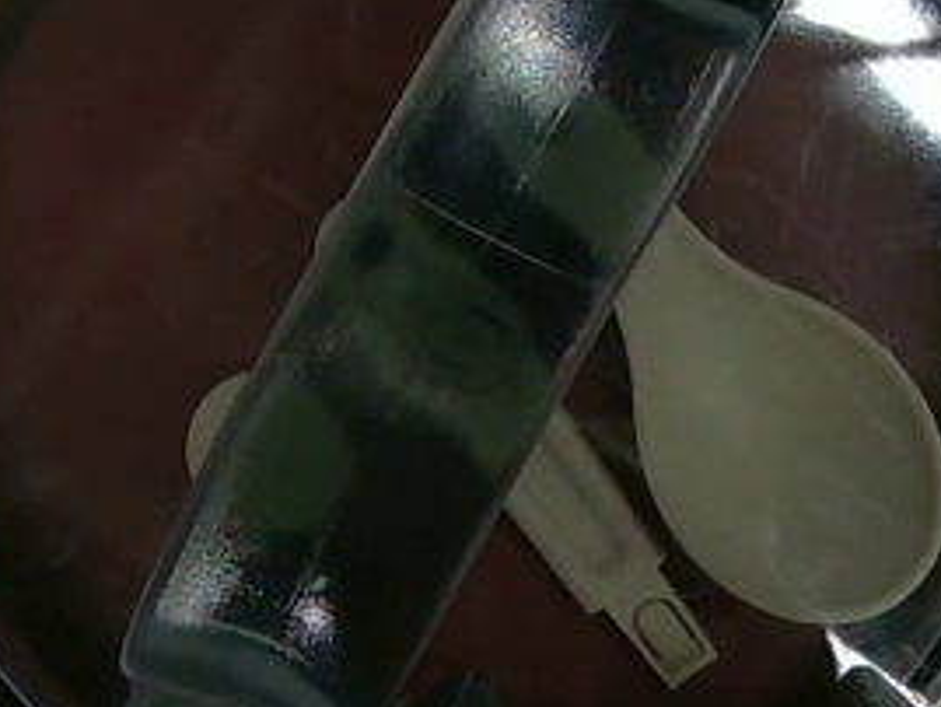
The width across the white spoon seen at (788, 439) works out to 4 centimetres.
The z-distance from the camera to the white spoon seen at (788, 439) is 16 centimetres.
